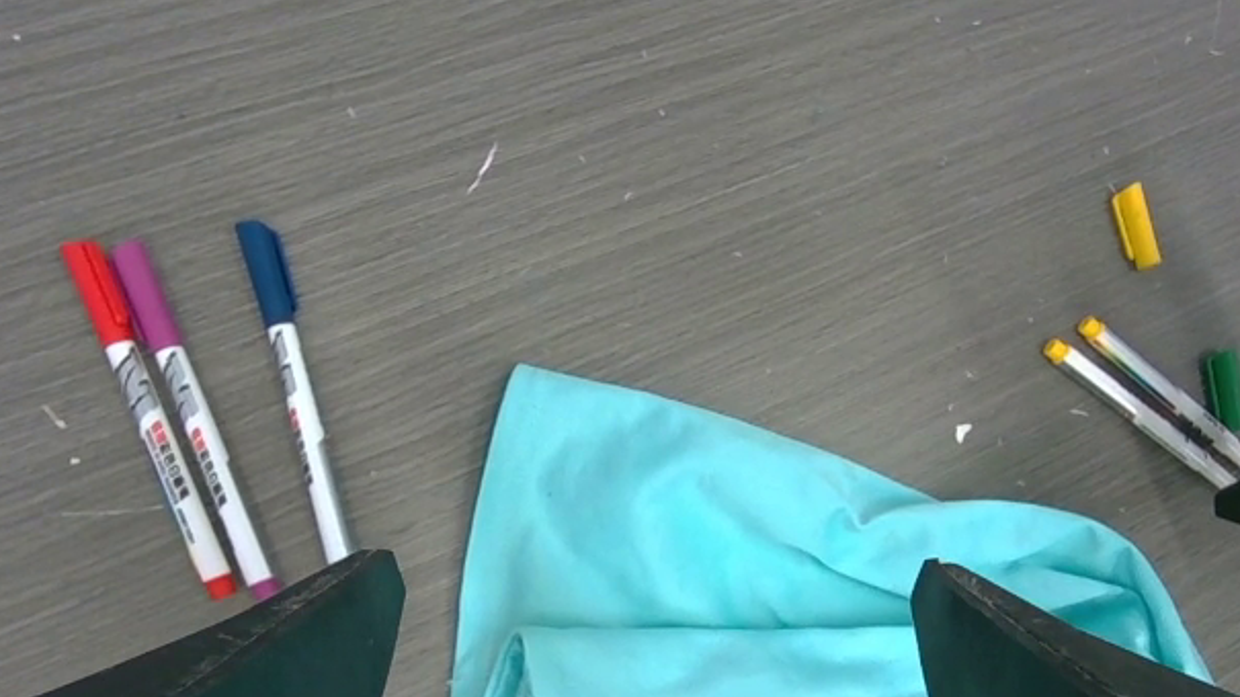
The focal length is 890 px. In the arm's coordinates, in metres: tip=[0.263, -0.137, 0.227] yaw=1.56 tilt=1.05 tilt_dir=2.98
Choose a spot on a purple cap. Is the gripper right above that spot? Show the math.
Purple cap: pixel (156, 329)
Where the gripper would land: (531, 601)
Error right in the picture ≈ -0.139 m
Error up in the picture ≈ 0.098 m
Picture right, in the arm's axes = (cos(yaw), sin(yaw)) = (cos(1.56), sin(1.56)) = (0.011, 1.000)
Picture up, in the arm's axes = (-sin(yaw), cos(yaw)) = (-1.000, 0.011)
Move = error right * picture right + error up * picture up = -0.139 * (0.011, 1.000) + 0.098 * (-1.000, 0.011) = (-0.100, -0.138) m
Goal = tip + move = (0.263, -0.137) + (-0.100, -0.138) = (0.163, -0.275) m
Length of the move = sqrt((-0.100)^2 + (-0.138)^2) = 0.170 m
Lined up (within 0.02 m)? 0.170 >= 0.02, so no
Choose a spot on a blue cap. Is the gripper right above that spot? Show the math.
Blue cap: pixel (259, 240)
Where the gripper would land: (531, 601)
Error right in the picture ≈ -0.106 m
Error up in the picture ≈ 0.134 m
Picture right, in the arm's axes = (cos(yaw), sin(yaw)) = (cos(1.56), sin(1.56)) = (0.011, 1.000)
Picture up, in the arm's axes = (-sin(yaw), cos(yaw)) = (-1.000, 0.011)
Move = error right * picture right + error up * picture up = -0.106 * (0.011, 1.000) + 0.134 * (-1.000, 0.011) = (-0.135, -0.105) m
Goal = tip + move = (0.263, -0.137) + (-0.135, -0.105) = (0.128, -0.242) m
Length of the move = sqrt((-0.135)^2 + (-0.105)^2) = 0.171 m
Lined up (within 0.02 m)? 0.171 >= 0.02, so no
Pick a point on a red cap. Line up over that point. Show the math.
Red cap: pixel (83, 257)
Where the gripper would land: (531, 601)
Error right in the picture ≈ -0.165 m
Error up in the picture ≈ 0.122 m
Picture right, in the arm's axes = (cos(yaw), sin(yaw)) = (cos(1.56), sin(1.56)) = (0.011, 1.000)
Picture up, in the arm's axes = (-sin(yaw), cos(yaw)) = (-1.000, 0.011)
Move = error right * picture right + error up * picture up = -0.165 * (0.011, 1.000) + 0.122 * (-1.000, 0.011) = (-0.124, -0.164) m
Goal = tip + move = (0.263, -0.137) + (-0.124, -0.164) = (0.139, -0.301) m
Length of the move = sqrt((-0.124)^2 + (-0.164)^2) = 0.206 m
Lined up to begin with (within 0.02 m)? 0.206 >= 0.02, so no
